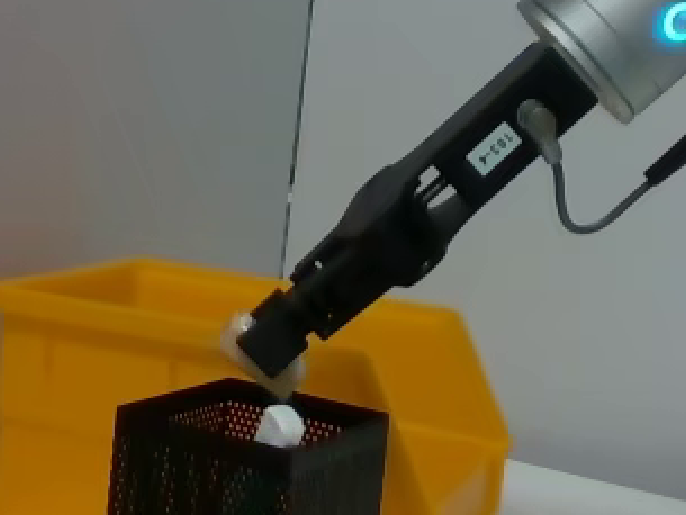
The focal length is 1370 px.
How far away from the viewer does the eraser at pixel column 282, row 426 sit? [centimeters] Approximately 43.6 cm.
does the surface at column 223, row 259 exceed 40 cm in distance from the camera yes
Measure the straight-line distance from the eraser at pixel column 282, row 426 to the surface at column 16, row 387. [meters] I'd say 0.218 m.
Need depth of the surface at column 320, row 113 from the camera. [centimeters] Around 92.5 cm.
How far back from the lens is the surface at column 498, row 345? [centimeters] I'd say 90.8 cm.
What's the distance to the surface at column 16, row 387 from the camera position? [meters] Depth: 0.614 m.
